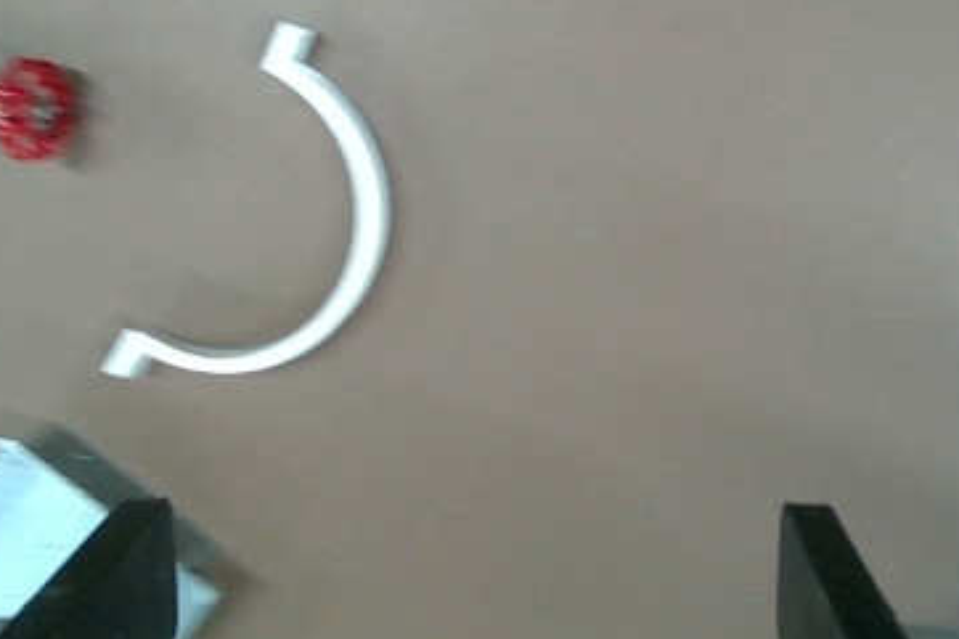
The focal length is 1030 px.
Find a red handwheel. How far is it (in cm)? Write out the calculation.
Location: (35, 99)
Endpoints: (31, 59), (31, 160)
Apparent size = 160 - 59 = 101 px
Physical size ≈ 4.8 cm
Depth = focal length × physical size / apparent size = 1030 × 4.8 / 101 = 49.0 cm
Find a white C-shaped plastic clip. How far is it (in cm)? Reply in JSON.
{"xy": [287, 51], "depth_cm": 50.4}
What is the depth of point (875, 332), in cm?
51.5
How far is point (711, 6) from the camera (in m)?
0.507
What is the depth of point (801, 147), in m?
0.510
